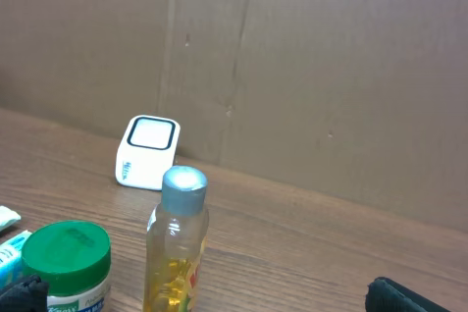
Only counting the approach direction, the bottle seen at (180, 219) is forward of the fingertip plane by 11.3 centimeters.
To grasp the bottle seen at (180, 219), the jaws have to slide left.
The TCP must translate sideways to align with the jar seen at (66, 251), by 11.6 centimeters to the left.
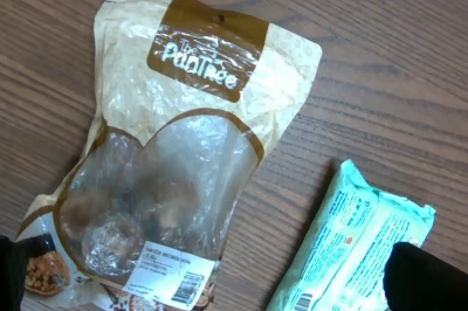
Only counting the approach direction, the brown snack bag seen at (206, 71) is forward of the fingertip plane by 17.1 centimeters.
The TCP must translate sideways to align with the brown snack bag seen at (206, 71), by 0.4 centimeters to the right.
